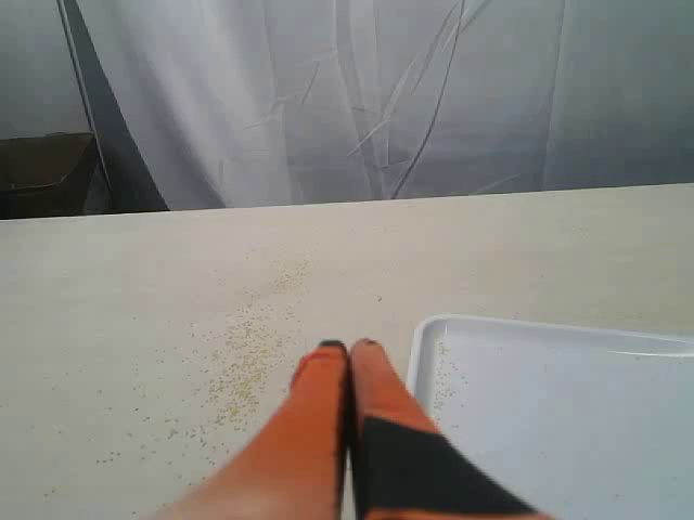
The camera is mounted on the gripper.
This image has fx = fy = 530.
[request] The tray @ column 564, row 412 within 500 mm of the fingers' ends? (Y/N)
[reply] Y
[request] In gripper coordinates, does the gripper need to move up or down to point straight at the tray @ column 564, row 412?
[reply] down
